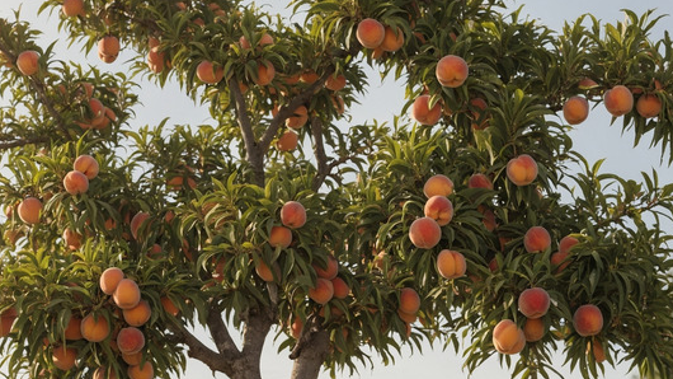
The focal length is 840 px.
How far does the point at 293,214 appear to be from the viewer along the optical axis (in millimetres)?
4761

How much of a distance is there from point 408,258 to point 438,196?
40 cm

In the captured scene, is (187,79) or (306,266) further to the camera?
(187,79)

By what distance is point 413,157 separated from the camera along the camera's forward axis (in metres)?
5.10

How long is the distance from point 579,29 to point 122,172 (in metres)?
3.25

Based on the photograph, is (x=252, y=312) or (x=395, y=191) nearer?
(x=395, y=191)

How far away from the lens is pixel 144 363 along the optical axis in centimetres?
493

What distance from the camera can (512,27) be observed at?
571cm

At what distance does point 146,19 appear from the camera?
263 inches

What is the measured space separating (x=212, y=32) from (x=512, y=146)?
243 cm

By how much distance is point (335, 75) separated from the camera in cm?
620

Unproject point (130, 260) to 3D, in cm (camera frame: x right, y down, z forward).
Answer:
(-130, 45, 525)

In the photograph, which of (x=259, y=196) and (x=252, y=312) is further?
(x=252, y=312)

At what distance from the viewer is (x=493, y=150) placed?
198 inches

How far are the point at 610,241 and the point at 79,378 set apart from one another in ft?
11.2

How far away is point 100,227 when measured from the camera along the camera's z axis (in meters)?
5.48

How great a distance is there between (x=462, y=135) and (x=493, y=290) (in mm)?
1130

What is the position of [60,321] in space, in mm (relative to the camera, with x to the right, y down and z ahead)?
(-1504, 716, 4516)

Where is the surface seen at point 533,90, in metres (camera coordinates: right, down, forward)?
(1.34, -0.67, 5.74)

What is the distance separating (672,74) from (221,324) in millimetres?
3632

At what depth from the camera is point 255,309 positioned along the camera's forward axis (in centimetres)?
623
